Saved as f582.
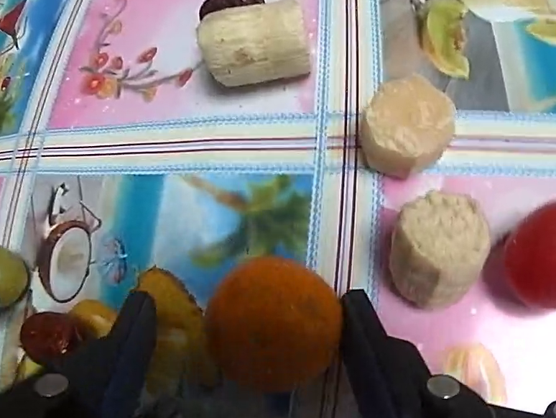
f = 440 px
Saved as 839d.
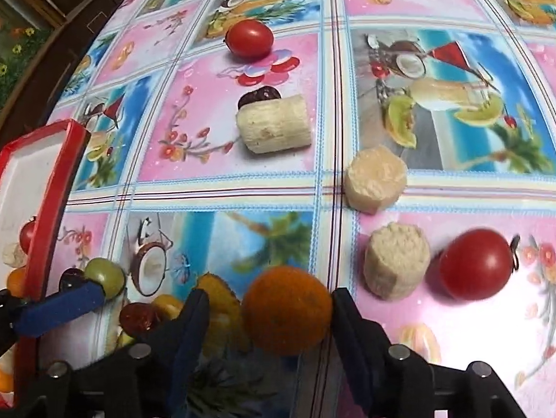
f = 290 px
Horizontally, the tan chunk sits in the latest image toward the right.
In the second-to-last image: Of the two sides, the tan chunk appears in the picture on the right.
